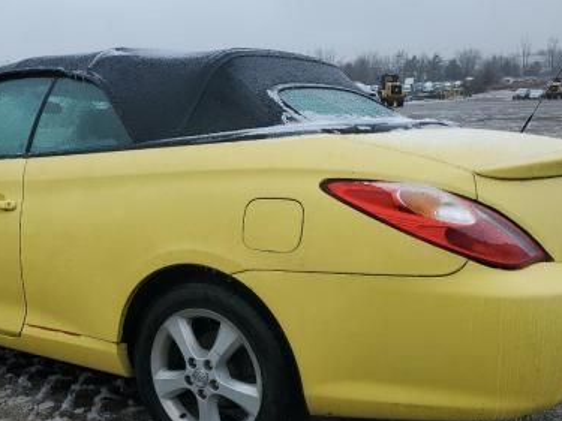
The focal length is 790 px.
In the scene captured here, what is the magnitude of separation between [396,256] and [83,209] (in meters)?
1.26

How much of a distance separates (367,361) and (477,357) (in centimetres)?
32

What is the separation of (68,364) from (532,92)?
69.7 m

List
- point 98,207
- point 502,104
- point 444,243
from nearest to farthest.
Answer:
point 444,243
point 98,207
point 502,104

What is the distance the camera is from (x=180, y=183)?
272 centimetres

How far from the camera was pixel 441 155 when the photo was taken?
2490mm

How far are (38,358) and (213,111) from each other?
1703 mm

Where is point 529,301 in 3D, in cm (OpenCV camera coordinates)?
(69, 26, 225)

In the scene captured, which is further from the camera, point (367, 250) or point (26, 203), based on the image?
point (26, 203)

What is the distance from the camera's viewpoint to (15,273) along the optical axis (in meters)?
3.16

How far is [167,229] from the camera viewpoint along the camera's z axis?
2709mm

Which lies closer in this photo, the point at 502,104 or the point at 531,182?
the point at 531,182

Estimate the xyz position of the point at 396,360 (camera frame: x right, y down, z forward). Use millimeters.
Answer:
(342, 447, 2368)

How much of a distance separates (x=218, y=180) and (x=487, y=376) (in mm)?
1043

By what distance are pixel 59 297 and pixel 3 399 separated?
0.66m

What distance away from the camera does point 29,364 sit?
12.3 ft

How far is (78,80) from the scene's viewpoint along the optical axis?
10.7ft

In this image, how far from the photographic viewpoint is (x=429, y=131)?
295 cm

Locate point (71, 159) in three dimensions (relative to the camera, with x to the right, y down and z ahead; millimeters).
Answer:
(-828, -203, 3076)

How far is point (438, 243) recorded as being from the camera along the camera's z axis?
2.31m

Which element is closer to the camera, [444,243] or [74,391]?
[444,243]

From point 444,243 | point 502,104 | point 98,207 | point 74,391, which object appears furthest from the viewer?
point 502,104

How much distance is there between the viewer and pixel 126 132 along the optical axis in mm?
3008
